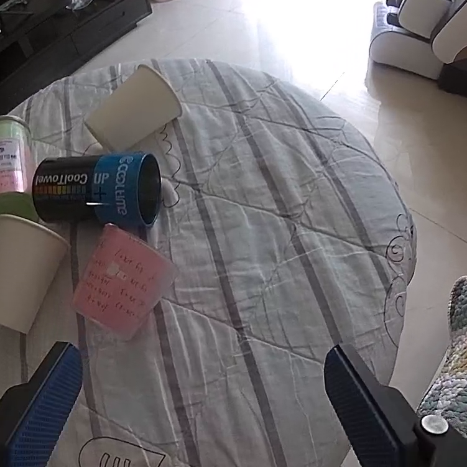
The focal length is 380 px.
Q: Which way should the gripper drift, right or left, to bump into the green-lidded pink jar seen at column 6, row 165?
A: left
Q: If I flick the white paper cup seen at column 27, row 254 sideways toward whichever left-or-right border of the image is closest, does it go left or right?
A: left
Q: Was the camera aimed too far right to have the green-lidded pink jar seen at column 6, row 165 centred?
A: yes
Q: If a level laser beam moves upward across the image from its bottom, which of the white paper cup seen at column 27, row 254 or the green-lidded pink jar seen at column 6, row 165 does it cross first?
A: the white paper cup
